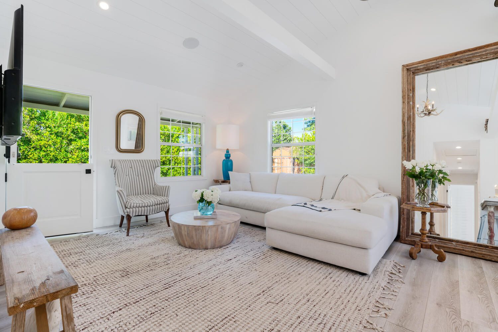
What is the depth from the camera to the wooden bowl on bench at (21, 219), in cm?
179.1
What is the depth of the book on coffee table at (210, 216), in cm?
296.9
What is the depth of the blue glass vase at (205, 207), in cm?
302.1
